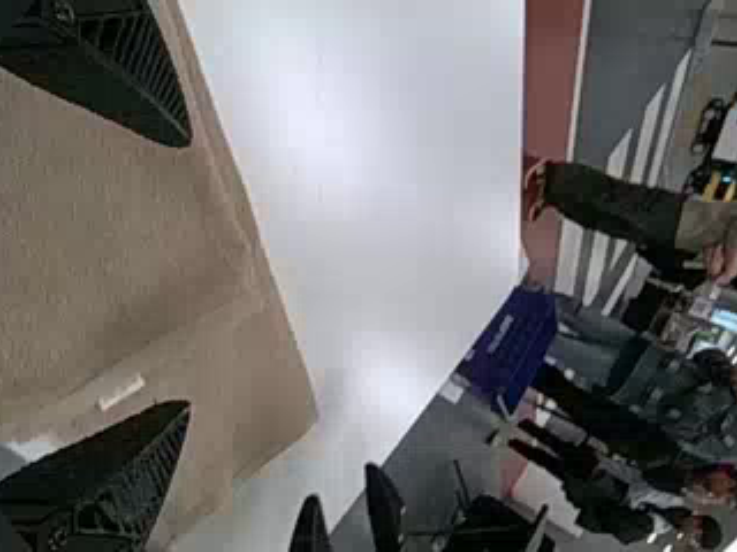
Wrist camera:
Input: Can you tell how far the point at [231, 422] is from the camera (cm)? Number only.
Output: 40.0
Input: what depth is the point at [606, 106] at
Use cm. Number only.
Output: 358.7
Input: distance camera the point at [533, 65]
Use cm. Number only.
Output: 258.1
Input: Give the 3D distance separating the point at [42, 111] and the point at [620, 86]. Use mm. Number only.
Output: 4222
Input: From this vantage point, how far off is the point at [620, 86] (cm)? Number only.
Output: 365.6
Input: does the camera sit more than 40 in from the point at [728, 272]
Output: Yes
